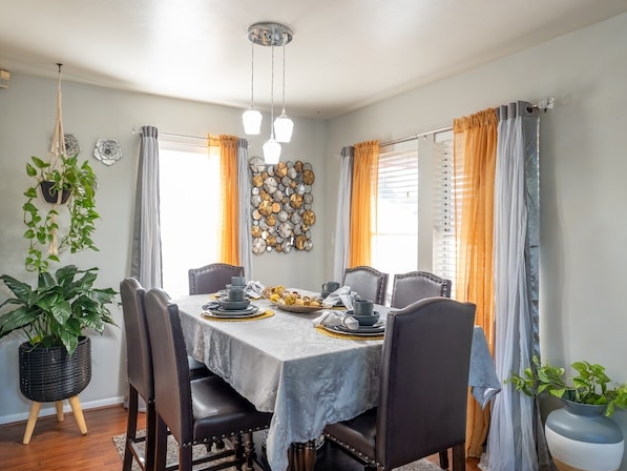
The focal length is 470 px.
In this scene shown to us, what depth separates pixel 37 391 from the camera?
2.98 meters

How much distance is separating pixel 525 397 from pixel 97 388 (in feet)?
10.1

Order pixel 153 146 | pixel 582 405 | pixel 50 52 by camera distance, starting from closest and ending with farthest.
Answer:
1. pixel 582 405
2. pixel 50 52
3. pixel 153 146

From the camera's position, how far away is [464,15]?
8.00ft

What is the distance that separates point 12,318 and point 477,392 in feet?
8.95

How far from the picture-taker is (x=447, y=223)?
3.52 metres

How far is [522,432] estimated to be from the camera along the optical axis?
273cm

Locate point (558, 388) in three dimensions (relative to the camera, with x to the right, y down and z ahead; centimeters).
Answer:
(132, 82, 255)

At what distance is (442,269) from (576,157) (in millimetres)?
1245

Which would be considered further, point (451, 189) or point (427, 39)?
point (451, 189)

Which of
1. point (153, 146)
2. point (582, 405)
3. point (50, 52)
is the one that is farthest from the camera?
point (153, 146)

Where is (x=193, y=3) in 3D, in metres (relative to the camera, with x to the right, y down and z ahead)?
(-0.59, -1.15, 2.30)

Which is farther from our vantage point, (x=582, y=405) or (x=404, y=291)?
(x=404, y=291)

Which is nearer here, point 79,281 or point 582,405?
point 582,405

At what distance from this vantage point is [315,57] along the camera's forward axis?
3067 mm

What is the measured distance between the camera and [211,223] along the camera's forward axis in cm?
412

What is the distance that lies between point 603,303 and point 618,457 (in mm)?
752

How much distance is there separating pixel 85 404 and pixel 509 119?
3.66 m

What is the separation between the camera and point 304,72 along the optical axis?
132 inches

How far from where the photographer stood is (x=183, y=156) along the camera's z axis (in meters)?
4.09

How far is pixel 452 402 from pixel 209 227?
2.74 m

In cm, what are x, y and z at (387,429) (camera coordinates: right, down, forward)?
(28, 73, 177)

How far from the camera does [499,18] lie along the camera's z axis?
2.47 m
